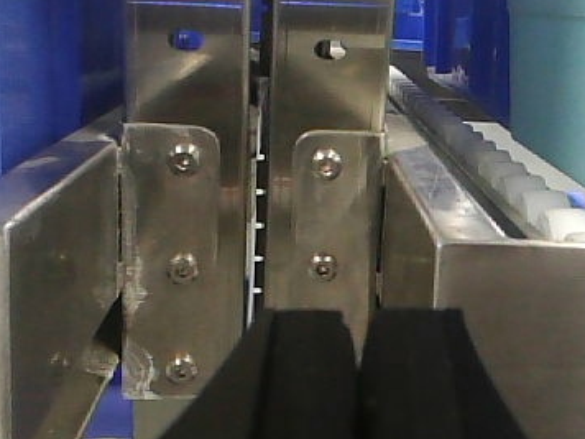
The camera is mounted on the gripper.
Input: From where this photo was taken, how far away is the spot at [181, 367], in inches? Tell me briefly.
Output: It's about 14.8 inches away.
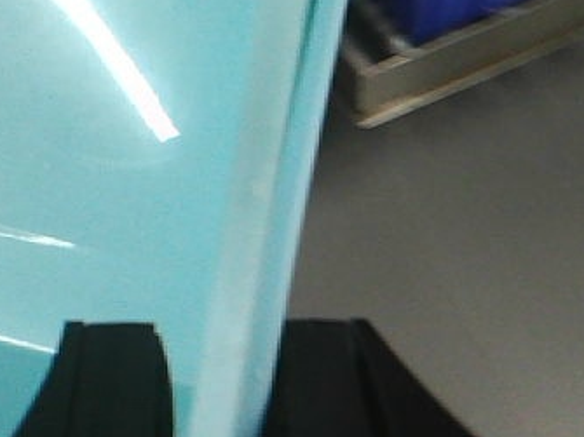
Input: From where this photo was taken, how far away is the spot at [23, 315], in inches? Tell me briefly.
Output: It's about 9.5 inches away.
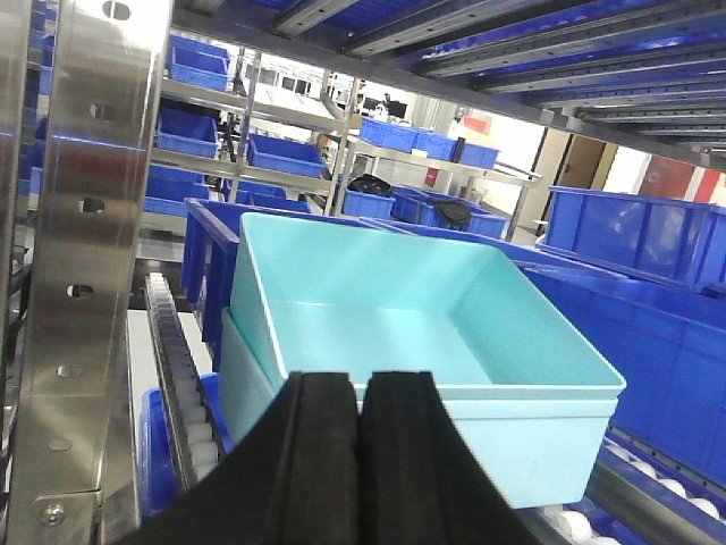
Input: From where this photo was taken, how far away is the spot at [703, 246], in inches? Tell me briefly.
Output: It's about 41.4 inches away.
